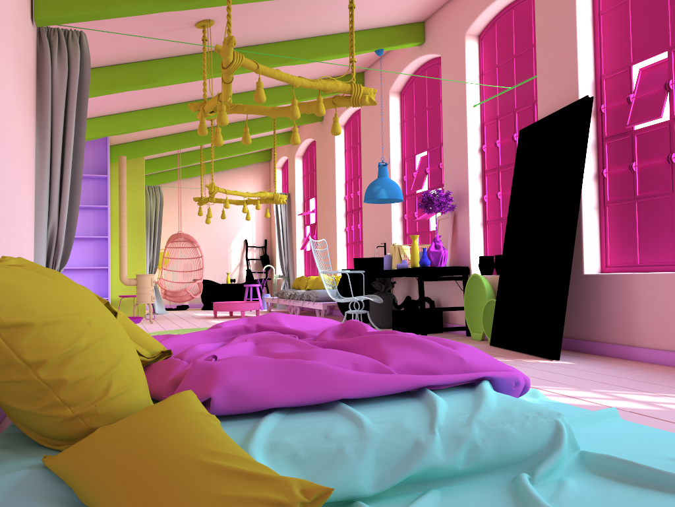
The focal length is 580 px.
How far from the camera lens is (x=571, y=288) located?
211 inches

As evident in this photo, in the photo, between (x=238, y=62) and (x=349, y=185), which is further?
(x=349, y=185)

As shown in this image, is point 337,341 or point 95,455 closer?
point 95,455

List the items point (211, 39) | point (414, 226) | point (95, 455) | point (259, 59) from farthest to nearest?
point (414, 226) > point (259, 59) > point (211, 39) > point (95, 455)

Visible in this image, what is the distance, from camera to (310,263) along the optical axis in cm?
1316

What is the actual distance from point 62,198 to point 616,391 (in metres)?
4.19

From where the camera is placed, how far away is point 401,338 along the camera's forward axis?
253cm

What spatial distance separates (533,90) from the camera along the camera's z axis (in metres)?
6.15

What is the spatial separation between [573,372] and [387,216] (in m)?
5.07

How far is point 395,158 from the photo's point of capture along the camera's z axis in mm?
8878

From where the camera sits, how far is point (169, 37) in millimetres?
6080

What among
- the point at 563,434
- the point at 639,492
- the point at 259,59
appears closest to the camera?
the point at 639,492

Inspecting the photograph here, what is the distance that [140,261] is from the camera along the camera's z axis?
11.2 metres

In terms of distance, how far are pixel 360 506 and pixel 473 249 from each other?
5.47 m

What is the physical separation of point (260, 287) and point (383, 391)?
1203cm

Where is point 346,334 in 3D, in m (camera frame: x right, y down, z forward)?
(0.05, 0.38, 2.97)

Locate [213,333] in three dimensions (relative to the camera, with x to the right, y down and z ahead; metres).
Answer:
(-0.65, 0.38, 3.06)

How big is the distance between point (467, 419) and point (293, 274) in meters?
11.6

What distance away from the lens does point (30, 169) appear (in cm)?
426

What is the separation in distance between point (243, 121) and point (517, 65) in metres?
5.97

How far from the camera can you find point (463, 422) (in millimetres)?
2063

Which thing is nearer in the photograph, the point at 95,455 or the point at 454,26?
the point at 95,455

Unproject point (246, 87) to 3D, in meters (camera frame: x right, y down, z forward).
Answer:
(-1.36, -2.59, 8.78)
